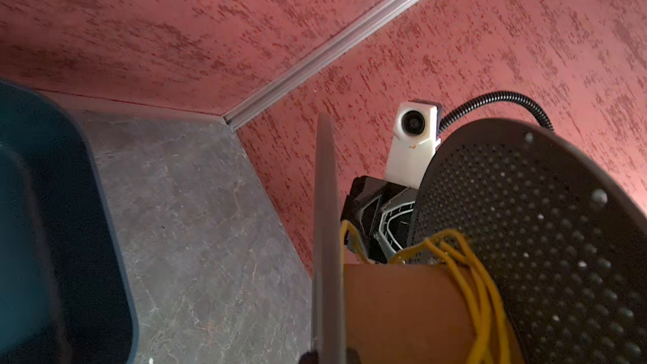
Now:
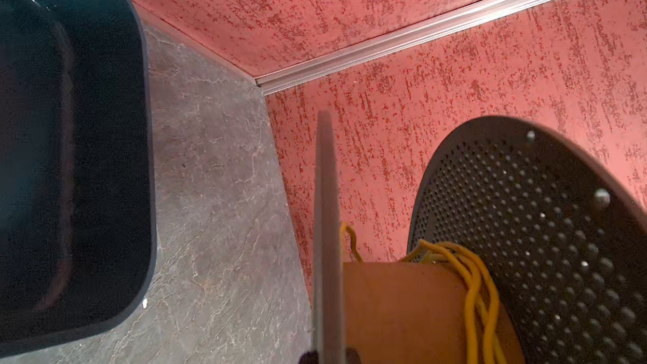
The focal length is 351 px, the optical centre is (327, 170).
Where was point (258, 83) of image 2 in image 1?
[227, 119]
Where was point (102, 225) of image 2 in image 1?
[88, 311]
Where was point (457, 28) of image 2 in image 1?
[395, 13]
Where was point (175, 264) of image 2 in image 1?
[173, 318]
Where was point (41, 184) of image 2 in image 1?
[28, 293]
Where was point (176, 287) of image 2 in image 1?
[179, 339]
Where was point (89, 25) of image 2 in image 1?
[37, 143]
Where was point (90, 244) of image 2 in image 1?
[82, 330]
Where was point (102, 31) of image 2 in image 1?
[49, 145]
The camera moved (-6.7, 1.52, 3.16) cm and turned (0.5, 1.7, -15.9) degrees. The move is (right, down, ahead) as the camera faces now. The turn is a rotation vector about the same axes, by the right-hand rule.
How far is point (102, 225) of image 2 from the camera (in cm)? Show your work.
Same point in image 1: (88, 311)
Lens distortion: small, but non-square pixels can throw off triangulation
Estimated depth: about 25.2 cm
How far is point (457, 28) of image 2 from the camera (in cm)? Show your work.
Same point in image 1: (395, 13)
Lens distortion: small, but non-square pixels can throw off triangulation
Estimated depth: about 74.0 cm
